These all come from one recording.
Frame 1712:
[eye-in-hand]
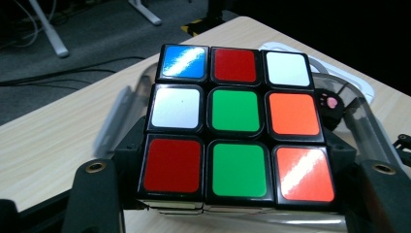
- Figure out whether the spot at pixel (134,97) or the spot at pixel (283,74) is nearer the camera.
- Closer: the spot at pixel (283,74)
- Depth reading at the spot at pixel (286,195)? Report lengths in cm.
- It's 6.4 cm away.
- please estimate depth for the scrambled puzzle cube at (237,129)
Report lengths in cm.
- The depth is 7.3 cm.
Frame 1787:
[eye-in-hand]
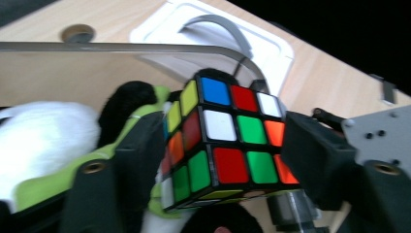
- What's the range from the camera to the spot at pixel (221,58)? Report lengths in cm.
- Close to 15.7 cm.
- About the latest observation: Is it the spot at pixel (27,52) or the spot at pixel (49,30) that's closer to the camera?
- The spot at pixel (27,52) sits closer.
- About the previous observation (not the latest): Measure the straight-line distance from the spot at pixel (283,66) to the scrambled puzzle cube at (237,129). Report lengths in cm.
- Just about 3.5 cm.
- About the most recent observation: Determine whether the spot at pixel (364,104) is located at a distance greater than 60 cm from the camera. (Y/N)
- N
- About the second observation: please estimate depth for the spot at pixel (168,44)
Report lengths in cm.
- It's about 15.8 cm away.
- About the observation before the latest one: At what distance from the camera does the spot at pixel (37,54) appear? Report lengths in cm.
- It's roughly 144.8 cm from the lens.
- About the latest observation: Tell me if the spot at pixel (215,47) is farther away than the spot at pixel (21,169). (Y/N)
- Y
